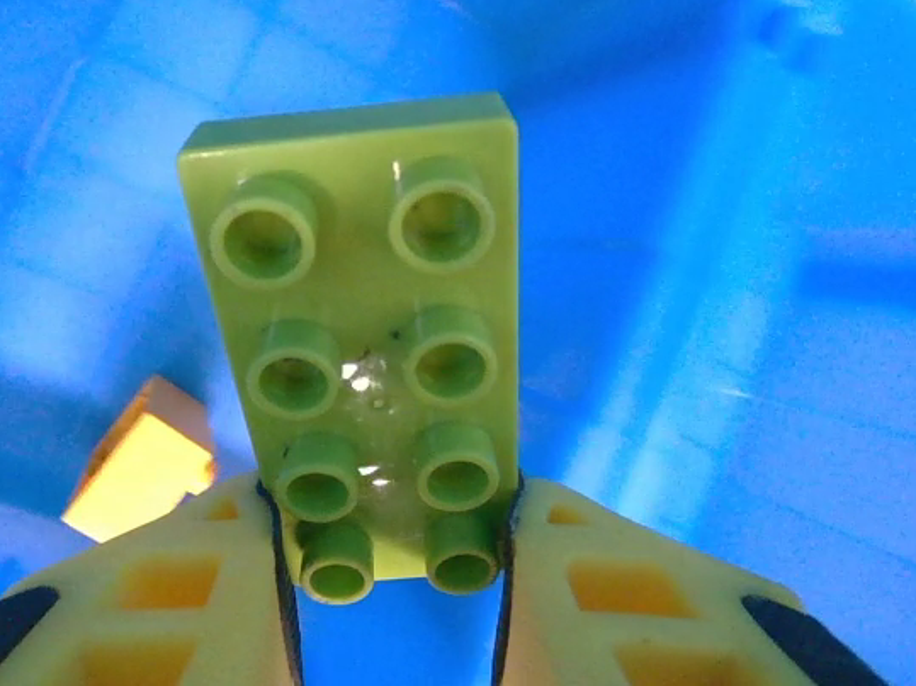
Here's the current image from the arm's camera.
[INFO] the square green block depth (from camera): 2.7 in
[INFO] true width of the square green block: 1.3 in
